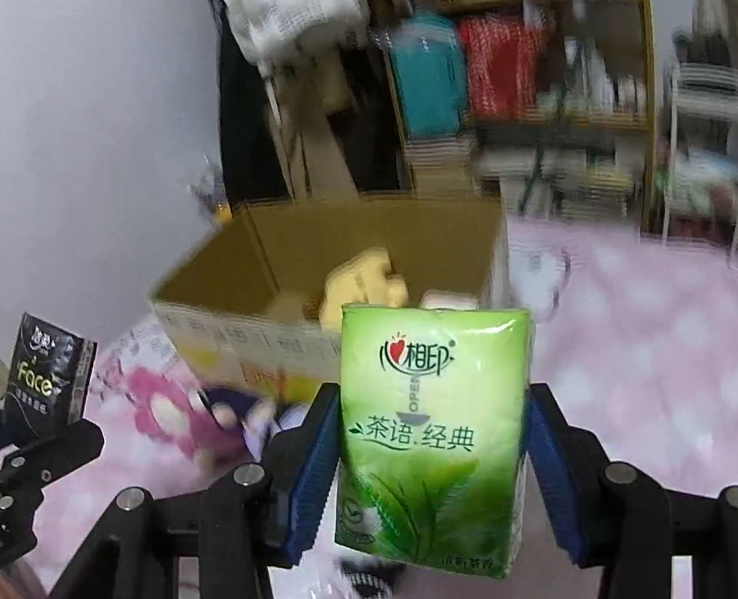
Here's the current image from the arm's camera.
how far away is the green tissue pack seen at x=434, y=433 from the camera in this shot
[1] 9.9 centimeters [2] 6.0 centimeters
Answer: 1
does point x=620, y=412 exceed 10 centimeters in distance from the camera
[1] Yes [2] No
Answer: 1
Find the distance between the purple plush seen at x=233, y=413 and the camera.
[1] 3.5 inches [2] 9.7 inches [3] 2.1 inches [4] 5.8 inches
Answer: 2
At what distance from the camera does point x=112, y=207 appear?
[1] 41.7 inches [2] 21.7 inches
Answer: 1
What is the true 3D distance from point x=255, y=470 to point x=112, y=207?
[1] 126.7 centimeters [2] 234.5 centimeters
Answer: 1
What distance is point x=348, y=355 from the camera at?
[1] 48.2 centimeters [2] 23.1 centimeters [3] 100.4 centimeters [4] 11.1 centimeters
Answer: 4
